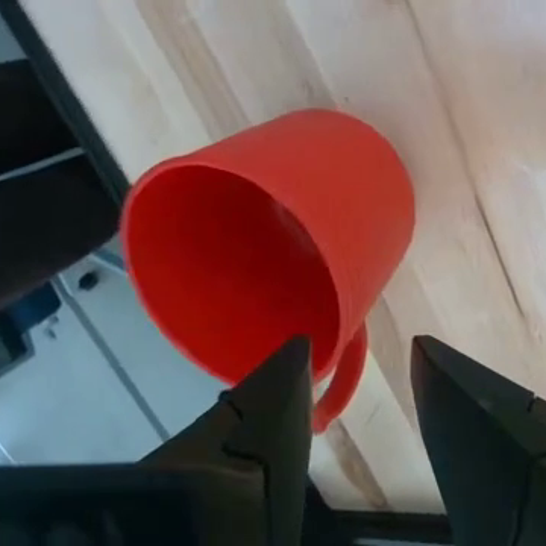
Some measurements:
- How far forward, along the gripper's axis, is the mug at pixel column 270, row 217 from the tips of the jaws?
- About 12.7 centimetres, forward only.
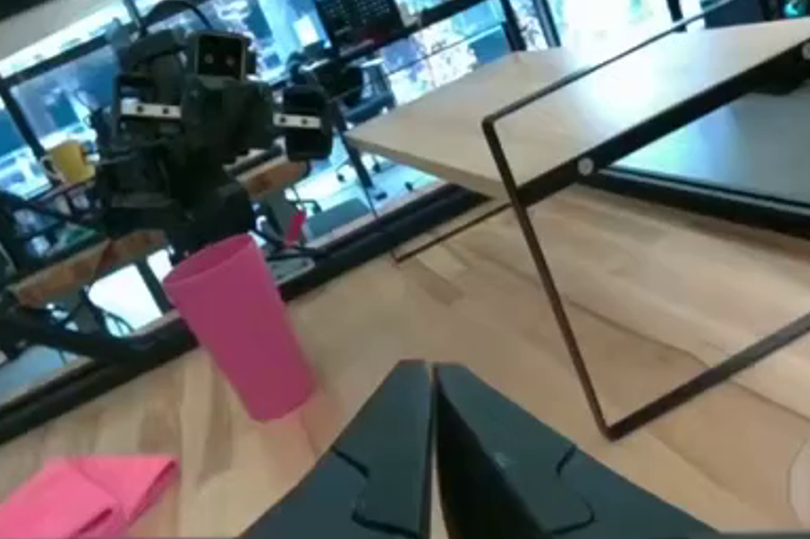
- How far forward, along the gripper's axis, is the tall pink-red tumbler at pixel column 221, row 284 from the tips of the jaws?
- About 35.9 centimetres, forward only.
